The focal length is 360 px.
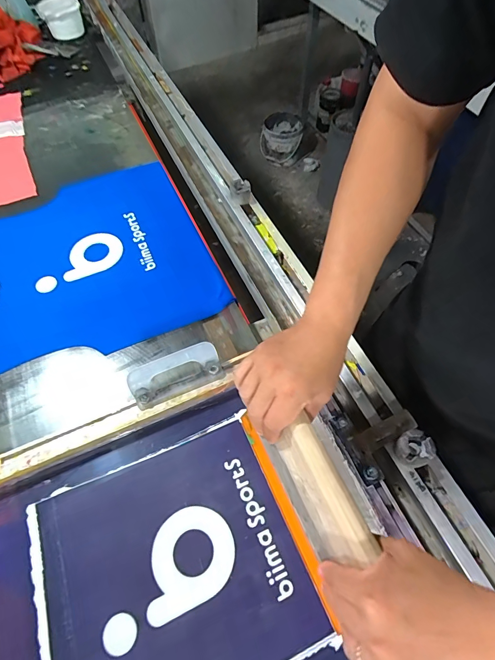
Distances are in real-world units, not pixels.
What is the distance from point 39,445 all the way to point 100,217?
0.410 meters

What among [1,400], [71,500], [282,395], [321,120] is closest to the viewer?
[282,395]

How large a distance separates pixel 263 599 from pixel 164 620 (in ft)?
0.342

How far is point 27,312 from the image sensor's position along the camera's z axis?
557 mm

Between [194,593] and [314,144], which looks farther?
[314,144]

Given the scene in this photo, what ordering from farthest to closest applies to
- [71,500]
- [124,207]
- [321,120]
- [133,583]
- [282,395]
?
[321,120] → [124,207] → [71,500] → [133,583] → [282,395]

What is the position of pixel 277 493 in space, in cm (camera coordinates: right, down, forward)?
(3.5, 19.1, 42.1)

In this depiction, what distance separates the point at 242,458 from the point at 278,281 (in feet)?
0.938

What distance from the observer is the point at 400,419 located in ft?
1.424

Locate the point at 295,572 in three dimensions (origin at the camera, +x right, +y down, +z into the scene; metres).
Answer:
(0.052, 0.265, 0.396)

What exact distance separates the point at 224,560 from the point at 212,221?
0.537m

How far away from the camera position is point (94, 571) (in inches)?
15.56

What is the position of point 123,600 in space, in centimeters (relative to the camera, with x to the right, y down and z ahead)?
(-13.2, 28.8, 38.3)

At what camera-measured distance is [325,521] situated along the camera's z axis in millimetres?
344

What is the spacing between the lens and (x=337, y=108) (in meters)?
1.881

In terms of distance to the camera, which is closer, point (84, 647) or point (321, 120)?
point (84, 647)

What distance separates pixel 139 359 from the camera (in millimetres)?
524

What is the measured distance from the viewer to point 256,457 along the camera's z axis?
0.453m

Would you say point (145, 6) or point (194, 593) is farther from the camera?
point (145, 6)

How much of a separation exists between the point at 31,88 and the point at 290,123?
144.9cm

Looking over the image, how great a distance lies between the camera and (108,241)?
0.632 metres

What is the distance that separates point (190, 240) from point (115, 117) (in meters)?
0.442

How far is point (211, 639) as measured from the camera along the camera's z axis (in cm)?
36.7
